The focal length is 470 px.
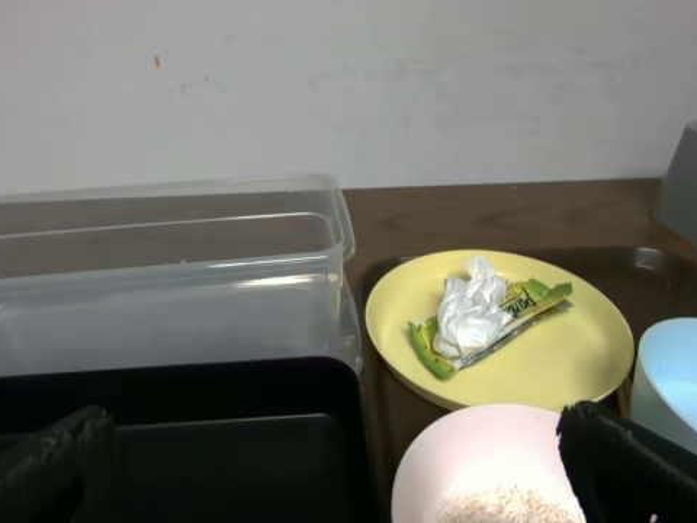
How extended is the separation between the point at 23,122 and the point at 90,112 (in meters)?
0.084

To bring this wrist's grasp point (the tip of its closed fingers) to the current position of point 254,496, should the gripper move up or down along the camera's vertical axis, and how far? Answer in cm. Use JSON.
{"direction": "down", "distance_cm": 9.3}

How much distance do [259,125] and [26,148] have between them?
0.292 metres

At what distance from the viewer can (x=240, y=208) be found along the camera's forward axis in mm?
383

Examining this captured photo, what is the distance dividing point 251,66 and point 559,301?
1.331 ft

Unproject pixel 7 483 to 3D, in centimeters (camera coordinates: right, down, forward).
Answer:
(-5.0, 3.2, 6.7)

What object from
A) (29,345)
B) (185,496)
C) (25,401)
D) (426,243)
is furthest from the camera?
(426,243)

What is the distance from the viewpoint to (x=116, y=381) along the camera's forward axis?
0.927 feet

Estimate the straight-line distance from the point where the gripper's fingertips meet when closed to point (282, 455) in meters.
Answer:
0.199

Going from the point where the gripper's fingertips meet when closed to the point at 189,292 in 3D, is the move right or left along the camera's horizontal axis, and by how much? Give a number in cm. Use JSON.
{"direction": "left", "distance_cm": 9.3}

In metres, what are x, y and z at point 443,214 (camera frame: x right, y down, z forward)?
(0.108, -0.054, 0.543)

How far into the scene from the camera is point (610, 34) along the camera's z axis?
1.738 ft

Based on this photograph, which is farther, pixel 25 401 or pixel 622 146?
pixel 622 146

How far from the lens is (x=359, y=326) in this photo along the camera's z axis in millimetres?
371

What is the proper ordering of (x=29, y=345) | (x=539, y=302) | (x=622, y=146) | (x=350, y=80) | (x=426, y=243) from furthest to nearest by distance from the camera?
(x=622, y=146), (x=350, y=80), (x=426, y=243), (x=539, y=302), (x=29, y=345)

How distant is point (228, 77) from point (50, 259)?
0.281 metres

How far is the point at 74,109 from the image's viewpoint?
0.547 meters

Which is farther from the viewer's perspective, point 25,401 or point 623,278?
point 623,278

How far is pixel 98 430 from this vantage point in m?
0.090

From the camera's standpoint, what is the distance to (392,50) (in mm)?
529

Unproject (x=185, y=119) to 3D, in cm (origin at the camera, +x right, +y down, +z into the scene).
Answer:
(-19.6, -17.0, 55.9)

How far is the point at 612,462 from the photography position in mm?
77

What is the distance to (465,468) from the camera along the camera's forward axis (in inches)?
8.85

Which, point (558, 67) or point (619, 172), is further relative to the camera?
point (619, 172)

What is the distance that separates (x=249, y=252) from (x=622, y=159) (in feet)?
1.623

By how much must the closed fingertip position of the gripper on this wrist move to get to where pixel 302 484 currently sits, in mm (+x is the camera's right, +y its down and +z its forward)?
(-22, 89, 163)

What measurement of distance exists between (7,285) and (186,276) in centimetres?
9.9
